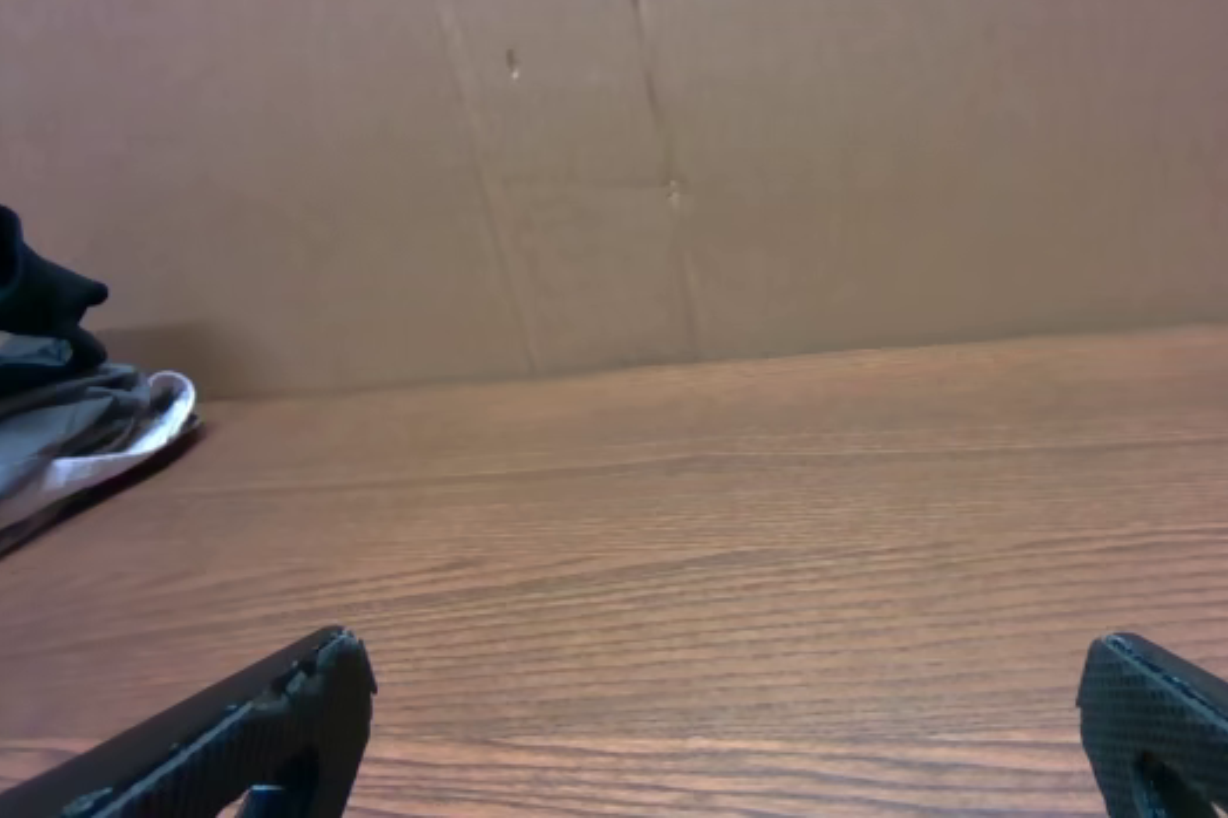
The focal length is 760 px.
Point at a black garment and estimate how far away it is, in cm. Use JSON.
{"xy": [36, 294], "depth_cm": 52.5}
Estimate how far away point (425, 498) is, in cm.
50.9
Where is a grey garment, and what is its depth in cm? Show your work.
Pixel: (78, 418)
Opposite edges: (40, 388), (69, 456)
Size in the image = √((69 - 40)² + (456 - 388)²) = 74 px
Real size ≈ 5.3 cm
Distance = focal length × real size / size in the image = 760 × 5.3 / 74 = 54.4 cm
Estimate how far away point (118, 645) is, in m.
0.410
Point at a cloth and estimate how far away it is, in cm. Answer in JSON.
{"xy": [71, 474], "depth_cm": 53.6}
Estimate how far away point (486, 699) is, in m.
0.341
